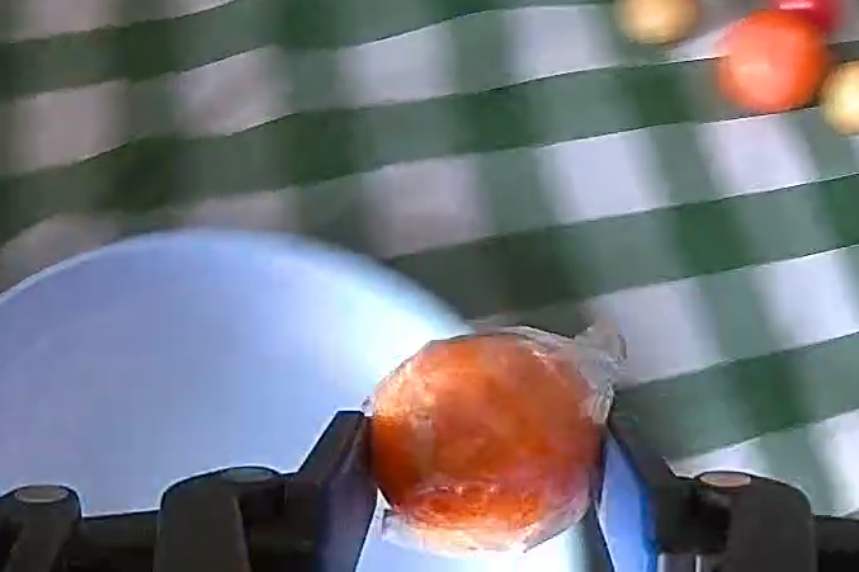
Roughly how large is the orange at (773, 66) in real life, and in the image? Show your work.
Real size ~ 3.7 cm
Edge pixels: (773, 9), (773, 110)
Apparent size = 110 - 9 = 101 px
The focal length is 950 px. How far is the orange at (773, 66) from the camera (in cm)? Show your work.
Depth = focal length * real size / apparent size = 950 * 3.7 / 101 = 34.8 cm
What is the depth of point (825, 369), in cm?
29.2
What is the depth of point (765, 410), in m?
0.283
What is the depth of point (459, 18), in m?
0.342
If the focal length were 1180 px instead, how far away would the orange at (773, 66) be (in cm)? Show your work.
Depth = focal length * real size / apparent size = 1180 * 3.7 / 101 = 43.2 cm
